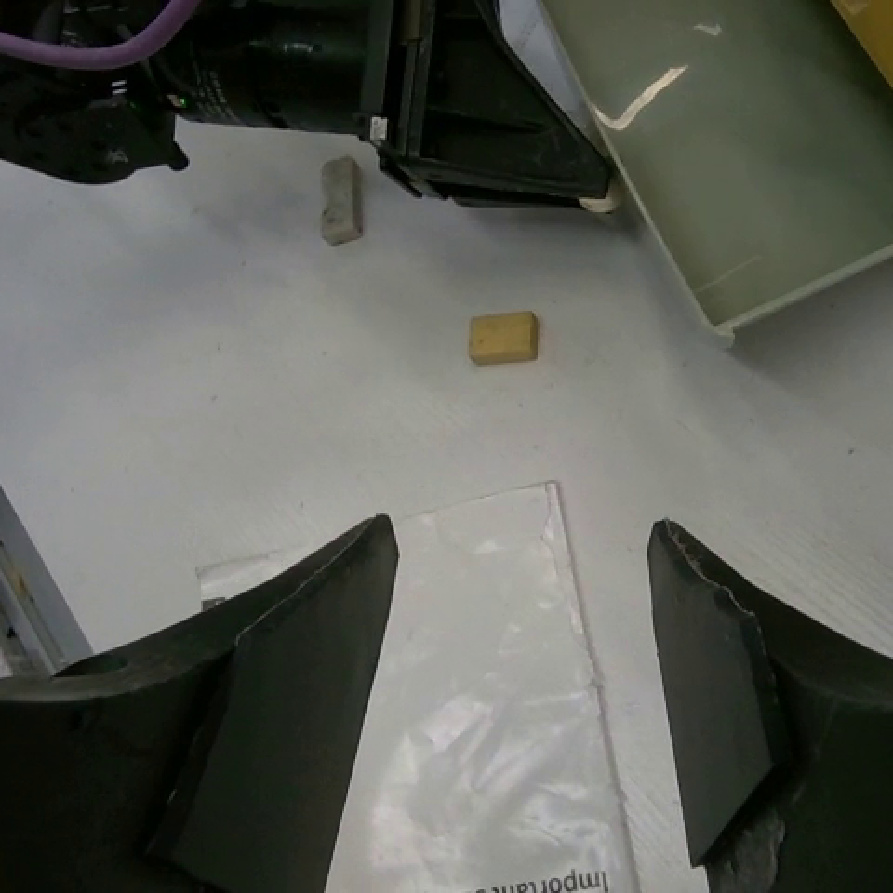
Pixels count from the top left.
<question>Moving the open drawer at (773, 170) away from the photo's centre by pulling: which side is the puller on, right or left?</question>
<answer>right</answer>
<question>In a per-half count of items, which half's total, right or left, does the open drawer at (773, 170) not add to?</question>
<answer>left</answer>
